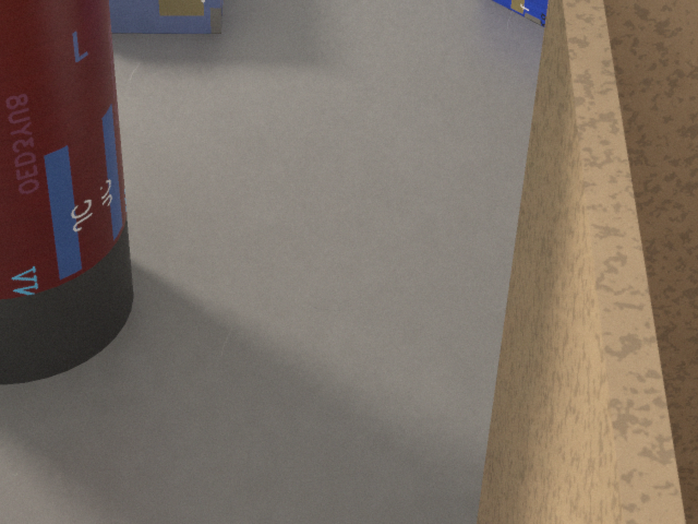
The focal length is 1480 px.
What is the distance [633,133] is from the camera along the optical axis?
339 mm

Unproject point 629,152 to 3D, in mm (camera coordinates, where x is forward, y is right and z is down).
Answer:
(342, 65, -25)

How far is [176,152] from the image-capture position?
24.53 inches

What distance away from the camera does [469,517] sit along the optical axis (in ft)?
1.574

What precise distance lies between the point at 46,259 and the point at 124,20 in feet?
0.742

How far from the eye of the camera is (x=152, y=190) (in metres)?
0.603

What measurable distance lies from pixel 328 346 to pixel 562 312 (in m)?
0.268

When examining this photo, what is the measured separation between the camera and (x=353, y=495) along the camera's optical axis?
0.485m

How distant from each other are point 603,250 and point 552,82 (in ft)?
0.255

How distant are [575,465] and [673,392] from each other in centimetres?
15.4

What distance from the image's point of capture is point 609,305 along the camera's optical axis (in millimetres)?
231

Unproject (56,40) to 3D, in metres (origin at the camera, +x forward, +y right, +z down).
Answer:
(0.443, -0.087, -0.066)

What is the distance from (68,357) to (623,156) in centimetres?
30.3

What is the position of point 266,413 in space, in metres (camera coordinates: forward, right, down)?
(0.512, -0.028, 0.052)

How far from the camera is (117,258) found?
52.1cm

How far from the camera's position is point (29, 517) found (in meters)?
0.474

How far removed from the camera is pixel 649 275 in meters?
0.367
